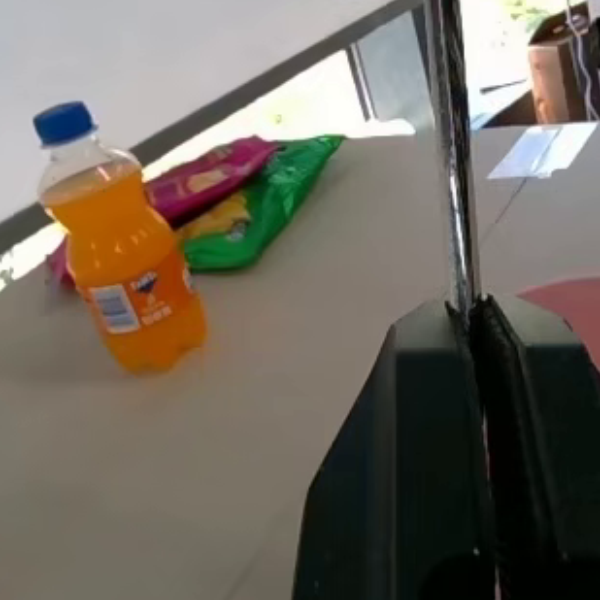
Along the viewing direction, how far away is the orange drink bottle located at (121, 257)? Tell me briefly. Approximately 16.9 in.
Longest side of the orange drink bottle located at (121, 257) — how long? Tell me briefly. Around 6.4 in, longest side.
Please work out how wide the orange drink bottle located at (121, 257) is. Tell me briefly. 2.2 in
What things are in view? An orange drink in a clear container with a blue cap, green and magenta packets, a shiny metal utensil or rod held in a black gripper, part of something round and red, and a brown box in the background.
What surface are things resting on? They are resting on a plain, light grey or beige tabletop.
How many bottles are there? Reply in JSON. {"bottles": 1}
